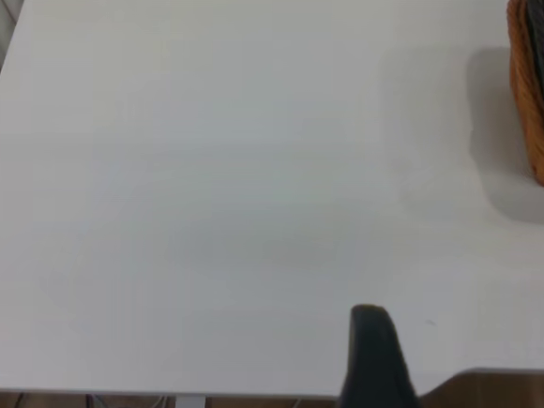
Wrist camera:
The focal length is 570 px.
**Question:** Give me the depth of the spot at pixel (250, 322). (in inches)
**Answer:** 19.0 inches.

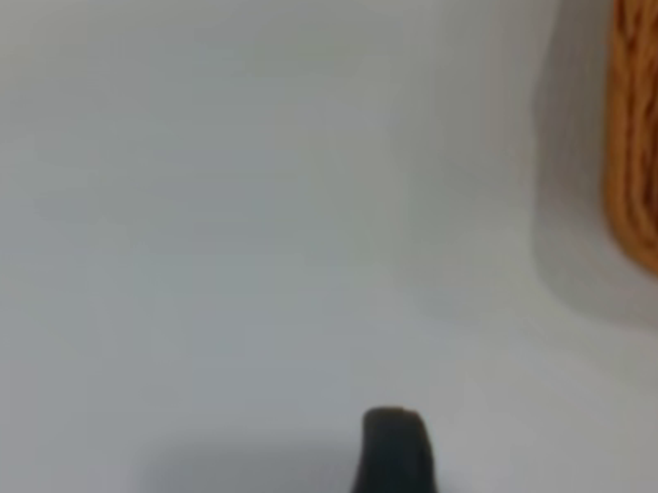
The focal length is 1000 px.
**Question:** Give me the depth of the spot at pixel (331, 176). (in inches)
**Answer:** 19.5 inches.

